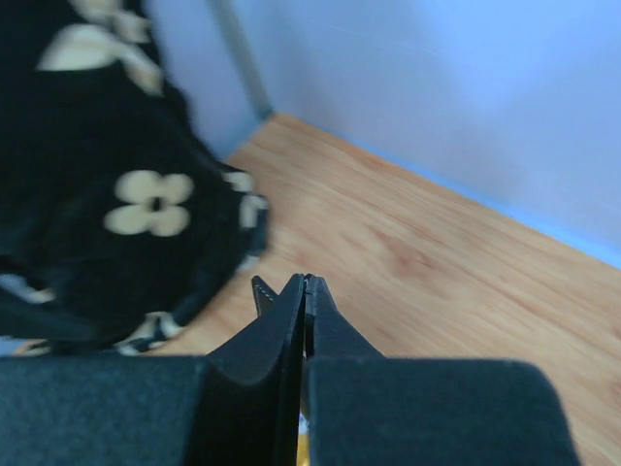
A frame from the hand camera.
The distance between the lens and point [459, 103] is 54.5cm.
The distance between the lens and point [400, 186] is 70.9cm.
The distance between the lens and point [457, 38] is 47.6cm.
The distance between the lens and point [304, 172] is 77.7cm.
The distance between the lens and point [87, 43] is 41.3cm.
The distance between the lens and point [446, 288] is 59.0cm.
